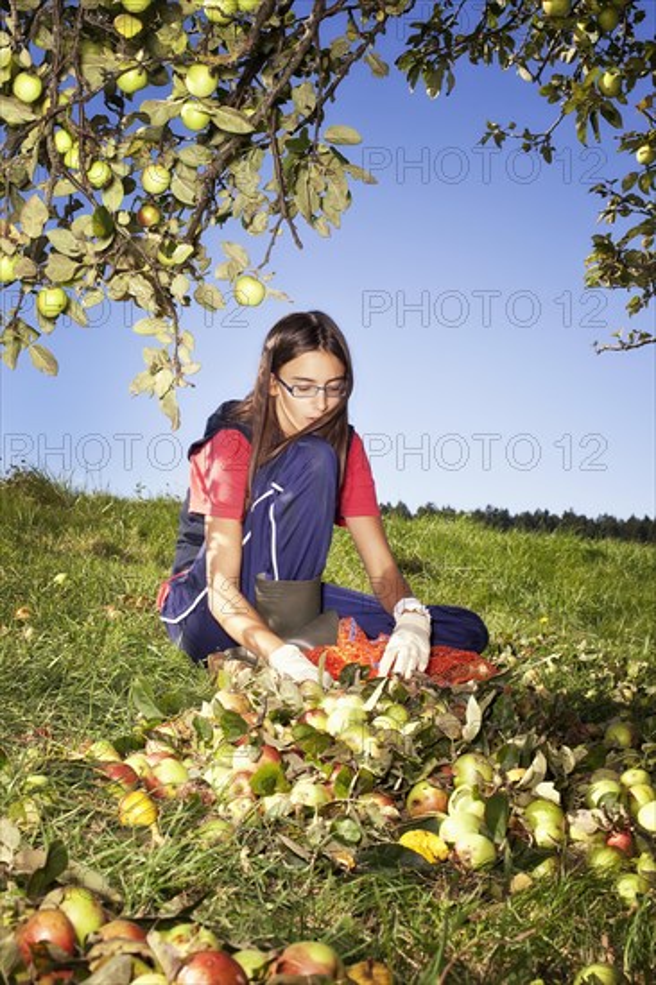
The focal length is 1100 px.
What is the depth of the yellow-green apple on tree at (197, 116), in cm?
234.6
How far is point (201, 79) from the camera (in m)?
2.338
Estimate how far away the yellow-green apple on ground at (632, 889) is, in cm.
245.9
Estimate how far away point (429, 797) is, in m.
2.754
